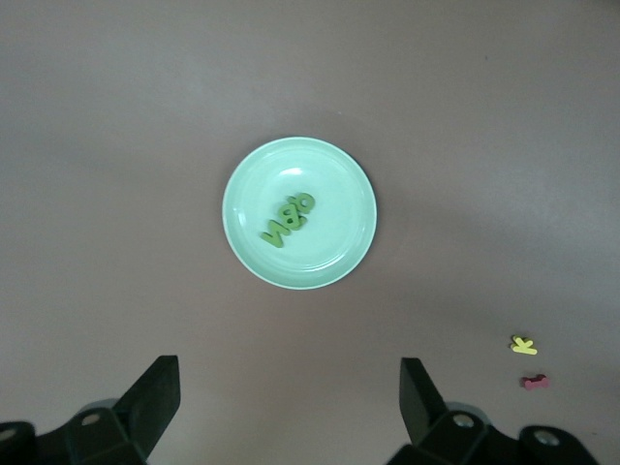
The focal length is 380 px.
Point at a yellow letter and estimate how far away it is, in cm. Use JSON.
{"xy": [523, 344], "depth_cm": 52.3}
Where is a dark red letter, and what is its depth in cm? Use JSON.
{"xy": [535, 382], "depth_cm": 53.4}
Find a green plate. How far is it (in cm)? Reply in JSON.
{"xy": [247, 178], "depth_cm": 49.3}
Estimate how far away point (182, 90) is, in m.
0.486
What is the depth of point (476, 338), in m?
0.535
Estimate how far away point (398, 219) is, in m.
0.505
